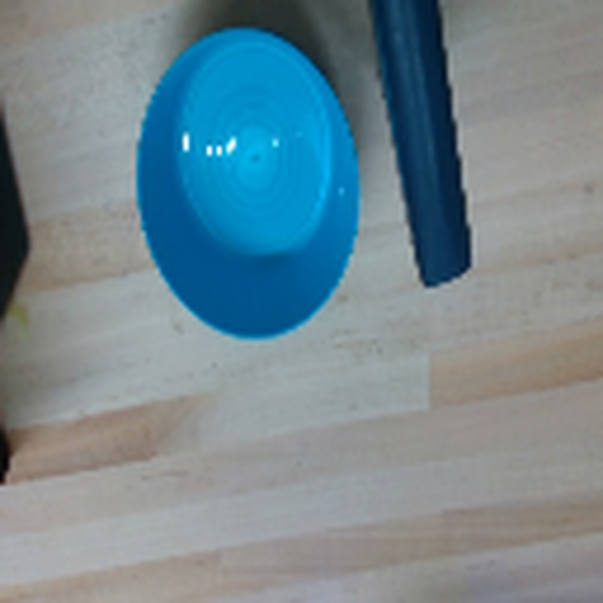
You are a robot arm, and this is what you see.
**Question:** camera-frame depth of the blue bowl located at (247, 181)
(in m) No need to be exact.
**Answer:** Roughly 0.33 meters.

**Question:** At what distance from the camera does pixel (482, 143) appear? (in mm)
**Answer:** It's 320 millimeters away.

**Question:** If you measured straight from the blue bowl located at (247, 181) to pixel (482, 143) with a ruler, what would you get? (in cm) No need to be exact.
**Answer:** Just about 13 centimeters.

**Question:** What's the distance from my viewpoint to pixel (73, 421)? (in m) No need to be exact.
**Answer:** It's 0.40 meters away.

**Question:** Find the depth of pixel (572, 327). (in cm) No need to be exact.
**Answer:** The camera is 36 centimeters from pixel (572, 327).

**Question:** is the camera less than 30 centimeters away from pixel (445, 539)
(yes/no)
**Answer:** no

